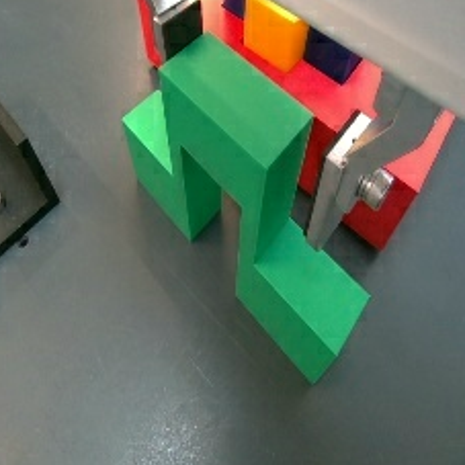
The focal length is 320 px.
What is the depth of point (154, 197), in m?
0.23
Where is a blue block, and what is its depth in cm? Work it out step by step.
Pixel: (330, 58)
Opposite edges: (308, 44), (351, 71)
Apparent size = sqrt((351 - 308)^2 + (71 - 44)^2) = 51 px
True size ≈ 3.1 cm
Depth = focal length * true size / apparent size = 320 * 3.1 / 51 = 19.5 cm
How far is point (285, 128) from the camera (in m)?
0.12
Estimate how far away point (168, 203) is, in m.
0.21
